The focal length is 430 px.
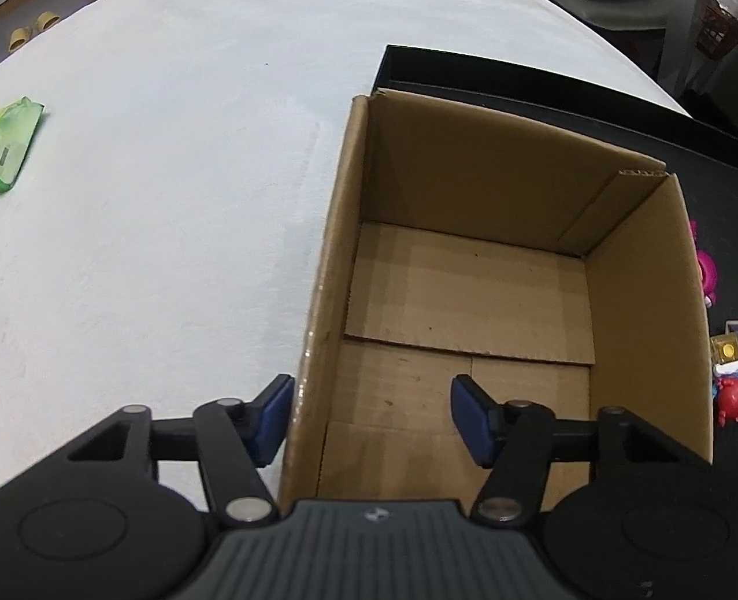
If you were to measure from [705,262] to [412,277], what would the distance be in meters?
0.19

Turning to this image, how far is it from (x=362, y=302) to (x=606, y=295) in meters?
0.13

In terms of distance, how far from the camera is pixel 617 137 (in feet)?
0.90

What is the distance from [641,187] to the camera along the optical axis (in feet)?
0.56

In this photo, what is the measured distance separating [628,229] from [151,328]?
261mm

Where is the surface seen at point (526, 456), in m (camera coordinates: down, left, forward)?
(0.031, -0.031, 0.077)

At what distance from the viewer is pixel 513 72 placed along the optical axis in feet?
0.86

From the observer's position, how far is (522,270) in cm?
22.3

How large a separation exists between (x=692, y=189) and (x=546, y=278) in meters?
0.18

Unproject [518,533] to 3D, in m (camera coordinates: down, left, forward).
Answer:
(0.035, -0.022, 0.055)

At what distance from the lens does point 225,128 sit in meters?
0.28

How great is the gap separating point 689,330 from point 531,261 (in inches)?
4.05

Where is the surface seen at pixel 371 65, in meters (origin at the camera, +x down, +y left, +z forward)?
(-0.184, -0.001, 0.304)

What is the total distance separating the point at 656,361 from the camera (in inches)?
6.07

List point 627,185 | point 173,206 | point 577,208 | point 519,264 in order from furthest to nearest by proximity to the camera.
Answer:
point 173,206 → point 519,264 → point 577,208 → point 627,185

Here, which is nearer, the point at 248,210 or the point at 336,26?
the point at 248,210

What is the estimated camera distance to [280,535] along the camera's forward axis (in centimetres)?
5.5

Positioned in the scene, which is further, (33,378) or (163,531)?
(33,378)

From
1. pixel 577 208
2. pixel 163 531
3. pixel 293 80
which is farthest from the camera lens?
pixel 293 80

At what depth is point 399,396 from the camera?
7.87 inches

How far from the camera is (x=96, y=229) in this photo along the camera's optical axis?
0.25 metres

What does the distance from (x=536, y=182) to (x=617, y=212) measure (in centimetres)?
5.0

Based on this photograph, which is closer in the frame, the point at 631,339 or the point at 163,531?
the point at 163,531
